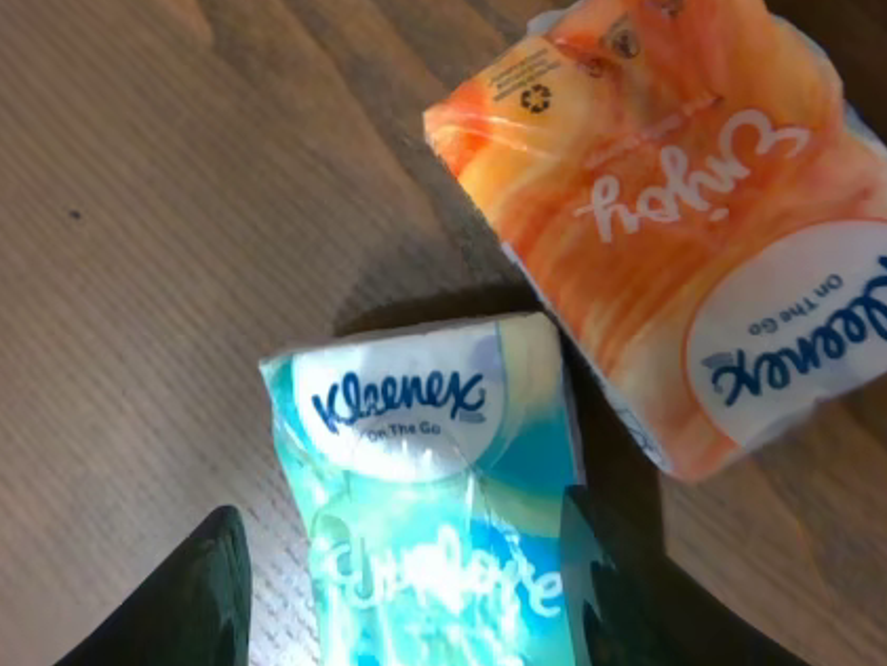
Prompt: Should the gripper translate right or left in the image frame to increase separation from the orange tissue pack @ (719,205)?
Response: Left

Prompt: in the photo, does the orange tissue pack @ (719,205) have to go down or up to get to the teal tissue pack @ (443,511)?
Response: Down

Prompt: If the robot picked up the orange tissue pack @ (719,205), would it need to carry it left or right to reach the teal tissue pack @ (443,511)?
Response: Left

